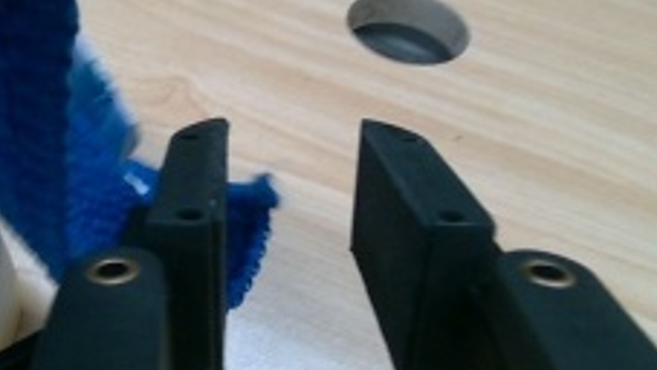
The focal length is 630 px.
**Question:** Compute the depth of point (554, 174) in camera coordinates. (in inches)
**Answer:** 8.7

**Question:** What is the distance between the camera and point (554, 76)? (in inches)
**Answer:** 10.0

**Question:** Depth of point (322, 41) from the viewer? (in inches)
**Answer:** 9.8

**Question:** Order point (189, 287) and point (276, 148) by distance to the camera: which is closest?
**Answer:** point (189, 287)

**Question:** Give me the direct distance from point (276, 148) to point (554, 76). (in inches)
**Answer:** 4.6

